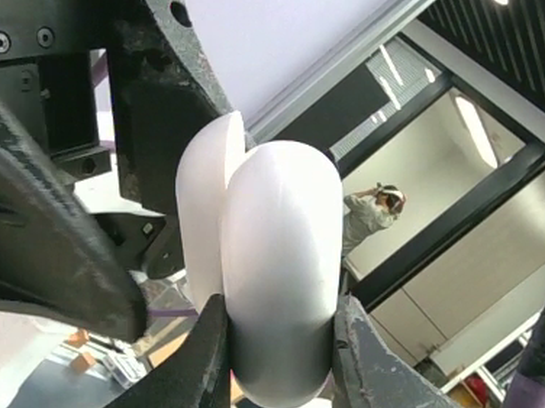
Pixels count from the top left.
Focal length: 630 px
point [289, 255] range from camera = 11.7 cm.
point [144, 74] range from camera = 19.3 cm.
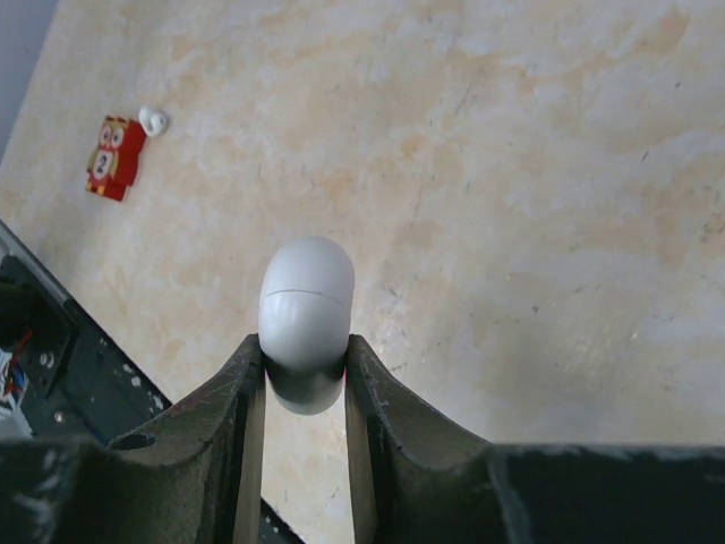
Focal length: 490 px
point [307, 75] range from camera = 31.3 cm.
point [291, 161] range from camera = 30.6 cm.
